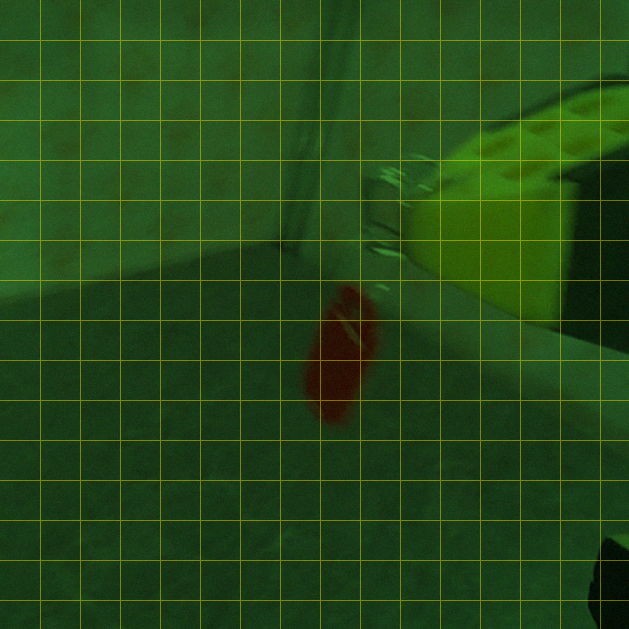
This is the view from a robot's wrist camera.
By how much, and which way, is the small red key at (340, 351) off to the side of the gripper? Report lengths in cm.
2.5 right

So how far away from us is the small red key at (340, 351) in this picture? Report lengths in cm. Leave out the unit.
19.8

